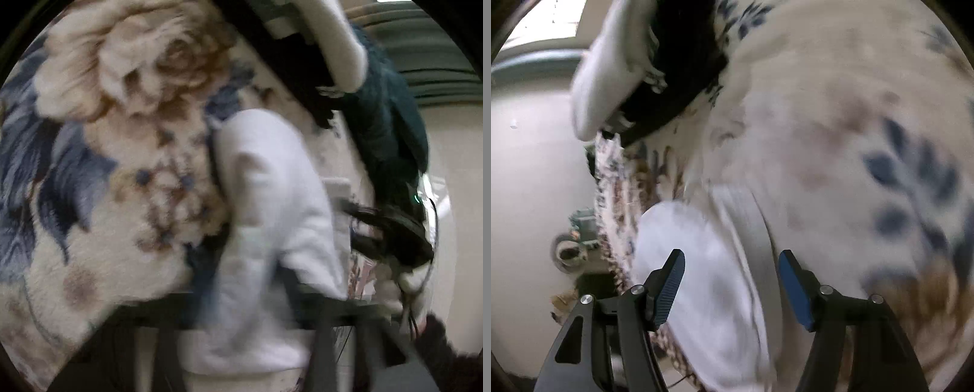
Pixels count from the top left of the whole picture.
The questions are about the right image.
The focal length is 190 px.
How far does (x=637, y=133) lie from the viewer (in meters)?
0.324

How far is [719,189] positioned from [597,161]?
35.25 inches

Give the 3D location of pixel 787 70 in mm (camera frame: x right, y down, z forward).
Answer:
(49, -113, 119)

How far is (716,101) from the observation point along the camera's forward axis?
0.591 feet

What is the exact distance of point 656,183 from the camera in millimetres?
301

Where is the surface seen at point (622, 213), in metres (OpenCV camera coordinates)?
(-0.318, 0.020, 0.485)

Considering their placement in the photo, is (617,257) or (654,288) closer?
(654,288)

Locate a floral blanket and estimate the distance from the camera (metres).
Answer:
(838,136), 0.104 metres

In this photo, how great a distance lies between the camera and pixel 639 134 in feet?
1.063

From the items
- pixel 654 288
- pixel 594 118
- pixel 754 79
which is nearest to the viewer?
pixel 654 288

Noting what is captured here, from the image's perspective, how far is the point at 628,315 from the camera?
0.182 feet

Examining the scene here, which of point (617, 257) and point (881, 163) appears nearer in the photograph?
point (881, 163)

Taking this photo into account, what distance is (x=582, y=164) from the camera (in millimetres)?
1679

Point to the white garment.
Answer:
(702,270)

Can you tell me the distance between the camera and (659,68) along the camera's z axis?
0.622ft

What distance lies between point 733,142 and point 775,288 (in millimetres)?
137

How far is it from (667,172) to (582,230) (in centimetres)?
180.9

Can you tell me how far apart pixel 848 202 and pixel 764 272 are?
8.5 cm

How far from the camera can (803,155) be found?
12.5 cm
